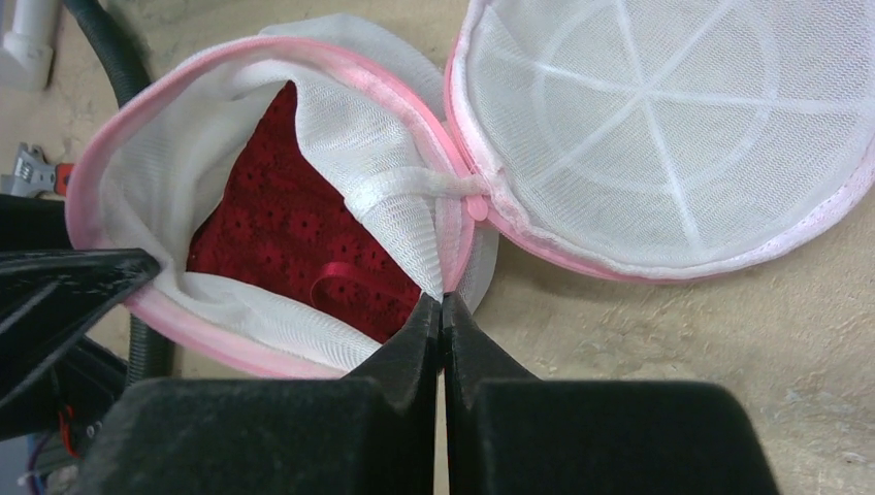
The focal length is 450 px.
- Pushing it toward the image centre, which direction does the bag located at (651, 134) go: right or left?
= left
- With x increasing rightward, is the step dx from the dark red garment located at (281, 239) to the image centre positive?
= yes
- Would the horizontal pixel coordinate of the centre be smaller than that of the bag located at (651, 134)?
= yes
